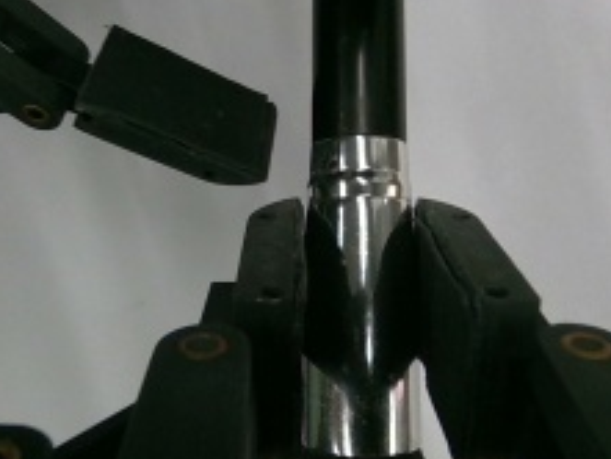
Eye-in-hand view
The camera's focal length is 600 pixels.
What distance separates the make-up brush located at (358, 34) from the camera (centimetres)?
Approx. 8.3 cm.
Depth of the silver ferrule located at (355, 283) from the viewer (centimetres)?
Approx. 8.2 cm.
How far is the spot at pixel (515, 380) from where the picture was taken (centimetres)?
Approx. 7.0 cm.
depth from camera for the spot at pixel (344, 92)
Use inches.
Approx. 3.3 in.
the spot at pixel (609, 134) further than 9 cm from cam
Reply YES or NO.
YES.
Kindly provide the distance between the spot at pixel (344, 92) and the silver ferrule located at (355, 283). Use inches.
Approx. 1.0 in.
